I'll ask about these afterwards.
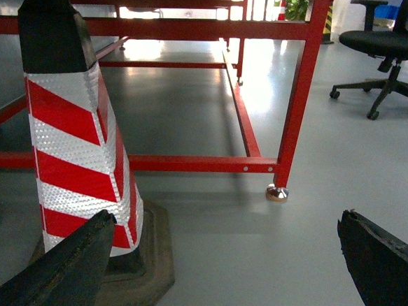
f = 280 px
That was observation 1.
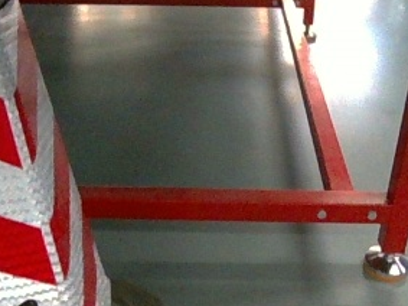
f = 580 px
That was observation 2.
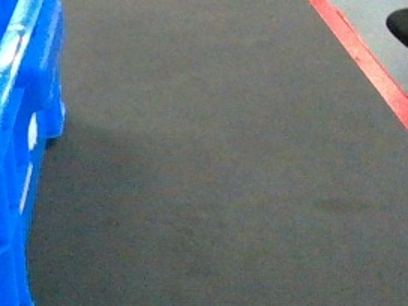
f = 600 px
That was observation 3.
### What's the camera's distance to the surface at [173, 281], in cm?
It's about 40.3 centimetres away.

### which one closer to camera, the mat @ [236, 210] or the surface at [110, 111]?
the mat @ [236, 210]

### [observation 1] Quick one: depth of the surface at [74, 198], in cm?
I'd say 56.6 centimetres.

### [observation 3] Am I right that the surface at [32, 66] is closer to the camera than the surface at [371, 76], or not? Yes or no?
yes

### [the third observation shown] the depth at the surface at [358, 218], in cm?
The camera is 48.0 centimetres from the surface at [358, 218].

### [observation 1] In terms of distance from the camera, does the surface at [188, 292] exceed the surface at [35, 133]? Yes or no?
yes

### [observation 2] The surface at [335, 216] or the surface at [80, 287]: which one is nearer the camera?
The surface at [80, 287] is the nearer one.

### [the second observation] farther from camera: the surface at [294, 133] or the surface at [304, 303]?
It's the surface at [294, 133].

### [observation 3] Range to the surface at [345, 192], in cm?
I'd estimate 50.9 centimetres.

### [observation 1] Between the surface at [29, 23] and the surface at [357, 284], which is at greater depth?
The surface at [29, 23] is the farther one.

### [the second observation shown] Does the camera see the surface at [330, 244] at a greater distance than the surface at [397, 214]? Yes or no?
yes

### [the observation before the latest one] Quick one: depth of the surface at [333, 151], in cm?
It's 107.0 centimetres away.

